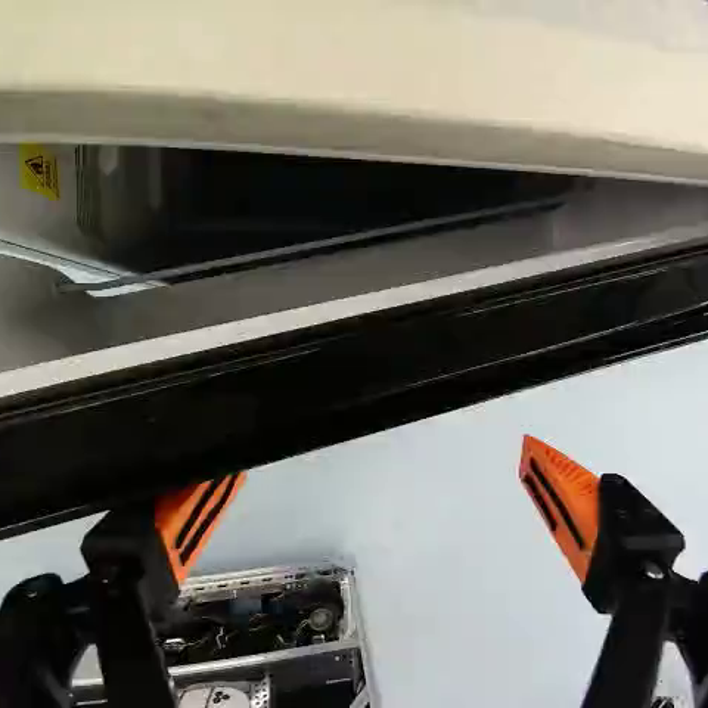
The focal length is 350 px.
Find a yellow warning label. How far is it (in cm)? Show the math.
Position in the image: (37, 162)
Edge pixels: (19, 172), (56, 172)
Size in the image = 56 - 19 = 37 px
Actual size: about 2.1 cm
Depth = focal length * actual size / size in the image = 350 * 2.1 / 37 = 19.9 cm
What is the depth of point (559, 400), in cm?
103.0
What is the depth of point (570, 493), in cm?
13.3
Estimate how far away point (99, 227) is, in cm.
26.5
